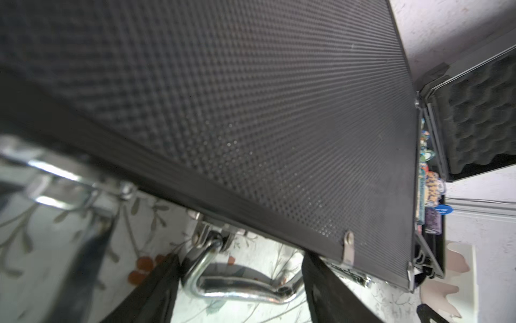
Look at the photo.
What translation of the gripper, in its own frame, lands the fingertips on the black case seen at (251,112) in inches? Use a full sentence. The fingertips will meet the black case seen at (251,112) after a gripper-frame move of 0.1 inches to the right, 2.9 inches up and 0.1 inches back.
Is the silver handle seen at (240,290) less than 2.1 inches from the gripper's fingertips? Yes
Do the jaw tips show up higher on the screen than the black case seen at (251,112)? No.
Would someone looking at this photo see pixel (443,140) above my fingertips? Yes.
